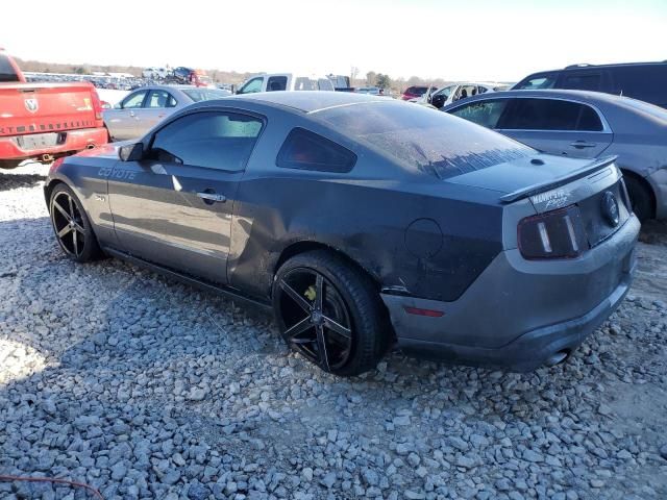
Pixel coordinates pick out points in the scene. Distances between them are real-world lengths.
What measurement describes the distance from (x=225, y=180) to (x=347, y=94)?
3.43ft

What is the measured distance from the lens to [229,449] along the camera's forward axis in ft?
7.91

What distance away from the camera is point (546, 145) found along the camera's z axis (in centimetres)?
552

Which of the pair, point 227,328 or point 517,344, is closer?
point 517,344

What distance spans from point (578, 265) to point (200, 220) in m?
2.20

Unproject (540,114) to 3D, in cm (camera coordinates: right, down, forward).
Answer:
(226, -149, 568)

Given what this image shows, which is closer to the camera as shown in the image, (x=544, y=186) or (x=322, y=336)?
(x=544, y=186)

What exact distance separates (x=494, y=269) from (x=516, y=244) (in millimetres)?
140

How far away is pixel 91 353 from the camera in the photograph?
10.5ft

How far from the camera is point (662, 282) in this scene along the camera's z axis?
417 cm

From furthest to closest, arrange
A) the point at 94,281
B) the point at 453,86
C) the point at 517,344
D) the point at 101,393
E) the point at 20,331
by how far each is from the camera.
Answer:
1. the point at 453,86
2. the point at 94,281
3. the point at 20,331
4. the point at 101,393
5. the point at 517,344

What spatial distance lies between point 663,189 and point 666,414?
10.0 ft

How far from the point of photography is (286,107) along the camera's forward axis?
309cm

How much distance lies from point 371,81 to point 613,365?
5821cm

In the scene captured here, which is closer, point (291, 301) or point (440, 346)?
point (440, 346)

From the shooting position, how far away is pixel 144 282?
4215mm

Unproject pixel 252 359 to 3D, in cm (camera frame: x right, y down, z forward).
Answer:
(-49, 66, 313)

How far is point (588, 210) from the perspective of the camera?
8.10 feet

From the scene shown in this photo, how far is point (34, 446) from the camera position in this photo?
2416 mm

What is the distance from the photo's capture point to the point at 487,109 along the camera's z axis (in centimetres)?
616

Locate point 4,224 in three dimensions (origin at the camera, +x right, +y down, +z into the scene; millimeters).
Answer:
(-3647, -283, 5762)

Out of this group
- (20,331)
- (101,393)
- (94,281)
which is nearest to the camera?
(101,393)

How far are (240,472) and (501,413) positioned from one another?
132 cm
